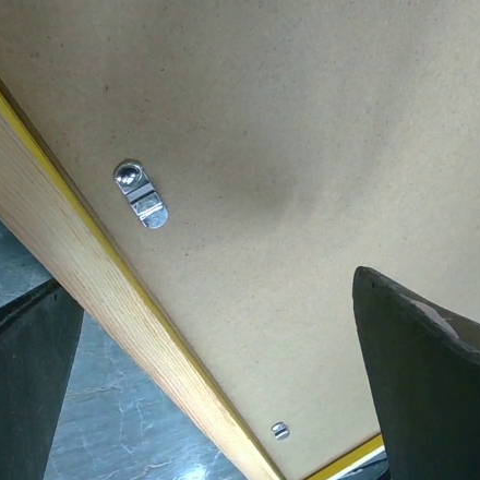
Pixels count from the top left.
From fingertips to the brown backing board near (396, 115), what's the distance, in millimetres?
Answer:
81 mm.
The small metal clip near (132, 180), left of the hand or right of it?
Answer:
Left.
In gripper-forward terms, how far away is the small metal clip near (132, 180) from the tips, in millimetres?
Answer:
11 mm.
